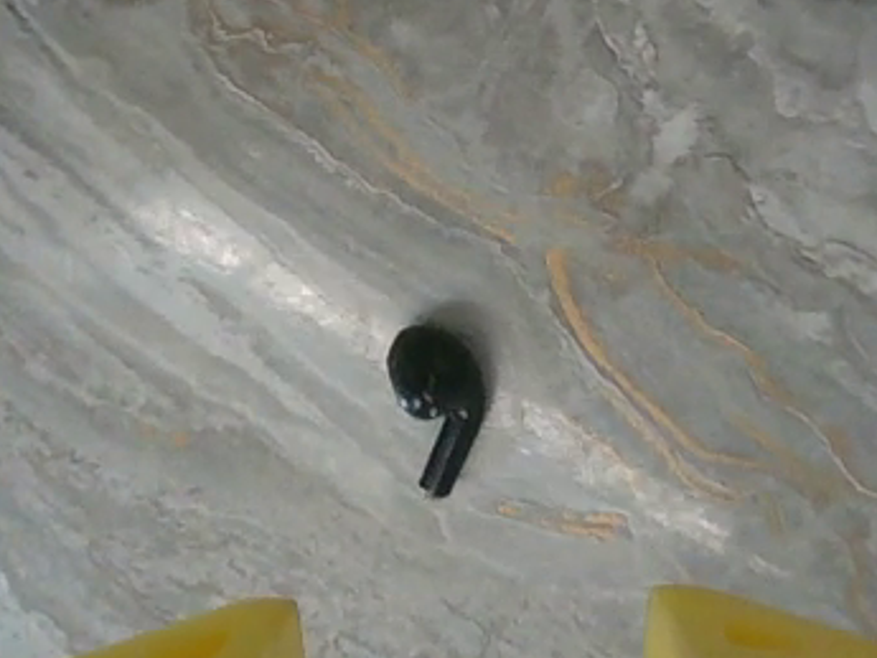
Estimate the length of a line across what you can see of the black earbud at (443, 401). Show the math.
True span ≈ 2.8 cm
Edges: (421, 321), (462, 468)
Span in the image = √((462 - 421)² + (468 - 321)²) = 153 px
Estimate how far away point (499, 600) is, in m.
0.186
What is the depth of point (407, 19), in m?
0.157
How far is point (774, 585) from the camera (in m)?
0.169
